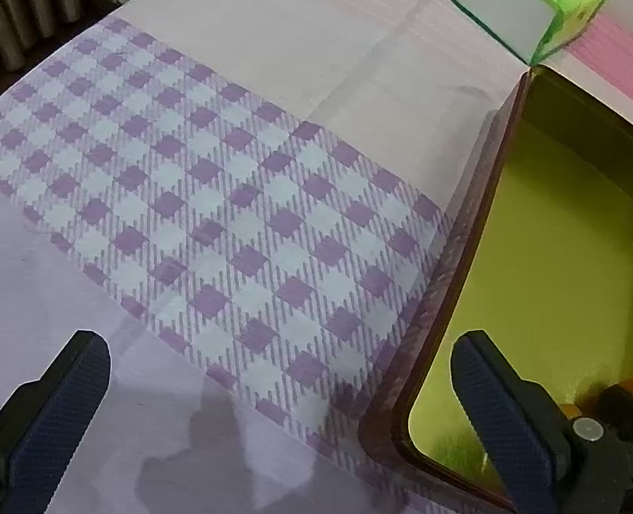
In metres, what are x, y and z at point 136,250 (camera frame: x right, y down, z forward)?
(-0.083, -0.002, 0.199)

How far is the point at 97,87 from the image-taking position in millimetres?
232

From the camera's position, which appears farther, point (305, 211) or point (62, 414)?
point (305, 211)

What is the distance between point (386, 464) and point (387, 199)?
0.426ft

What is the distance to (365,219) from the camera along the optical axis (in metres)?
0.22

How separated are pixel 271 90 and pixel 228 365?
158mm

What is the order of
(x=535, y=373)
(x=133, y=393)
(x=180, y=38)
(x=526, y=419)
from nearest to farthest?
(x=526, y=419) → (x=133, y=393) → (x=535, y=373) → (x=180, y=38)

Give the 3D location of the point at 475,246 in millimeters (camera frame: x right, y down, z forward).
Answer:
(64, -3, 174)

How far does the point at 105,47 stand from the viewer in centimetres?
24.5

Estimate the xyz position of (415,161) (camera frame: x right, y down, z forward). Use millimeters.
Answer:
(56, -53, 245)

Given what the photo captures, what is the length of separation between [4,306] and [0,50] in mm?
938

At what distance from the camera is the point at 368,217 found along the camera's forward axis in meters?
0.23

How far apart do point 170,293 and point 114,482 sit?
8.8 cm

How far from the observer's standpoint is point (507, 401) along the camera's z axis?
86 mm

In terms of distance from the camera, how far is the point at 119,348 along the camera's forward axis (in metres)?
0.18

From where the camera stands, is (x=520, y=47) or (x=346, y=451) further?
(x=520, y=47)

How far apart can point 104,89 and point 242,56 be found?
0.09 meters

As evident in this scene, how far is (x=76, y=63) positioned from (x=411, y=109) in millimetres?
214

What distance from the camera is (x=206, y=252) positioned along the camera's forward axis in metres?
0.20

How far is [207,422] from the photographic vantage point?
175 mm

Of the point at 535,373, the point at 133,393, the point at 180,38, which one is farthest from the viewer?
the point at 180,38

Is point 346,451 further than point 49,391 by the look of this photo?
Yes

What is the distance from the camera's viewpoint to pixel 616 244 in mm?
251
